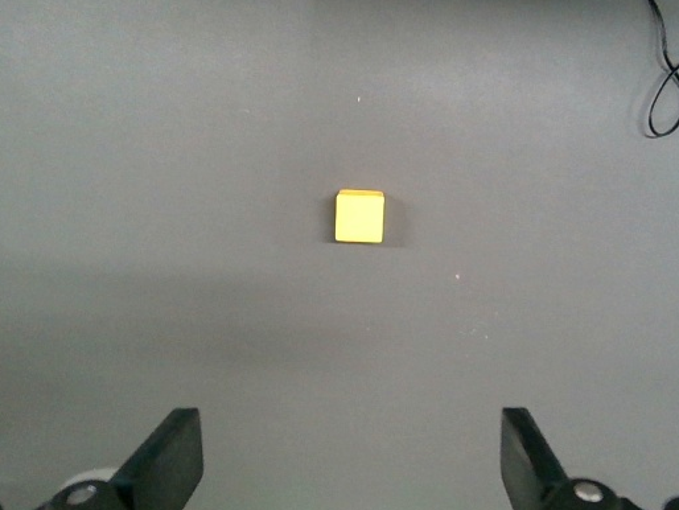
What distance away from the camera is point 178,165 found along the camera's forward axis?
0.597 meters

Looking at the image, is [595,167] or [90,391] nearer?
[595,167]

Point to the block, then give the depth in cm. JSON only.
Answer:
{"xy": [358, 217], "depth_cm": 54.4}

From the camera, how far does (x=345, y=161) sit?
58.3cm

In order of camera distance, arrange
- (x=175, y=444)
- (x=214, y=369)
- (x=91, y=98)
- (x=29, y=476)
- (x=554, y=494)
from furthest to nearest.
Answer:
1. (x=29, y=476)
2. (x=214, y=369)
3. (x=91, y=98)
4. (x=175, y=444)
5. (x=554, y=494)

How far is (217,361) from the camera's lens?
2.125 feet

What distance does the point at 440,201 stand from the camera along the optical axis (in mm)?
585

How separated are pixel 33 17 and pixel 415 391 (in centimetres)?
61.2

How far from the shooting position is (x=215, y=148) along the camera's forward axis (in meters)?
0.590

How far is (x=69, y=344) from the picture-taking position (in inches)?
25.84

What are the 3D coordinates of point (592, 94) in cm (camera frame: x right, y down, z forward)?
(28.3, -18.0, 54.7)

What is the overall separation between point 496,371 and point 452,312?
0.317ft

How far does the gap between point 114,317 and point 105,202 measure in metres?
0.141

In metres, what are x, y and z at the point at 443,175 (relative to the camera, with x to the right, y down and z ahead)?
(0.119, -0.092, 0.578)

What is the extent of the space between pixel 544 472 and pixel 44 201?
0.649 metres

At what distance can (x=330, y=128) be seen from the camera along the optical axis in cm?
57.6

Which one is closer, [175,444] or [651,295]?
[175,444]

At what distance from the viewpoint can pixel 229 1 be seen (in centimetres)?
55.4
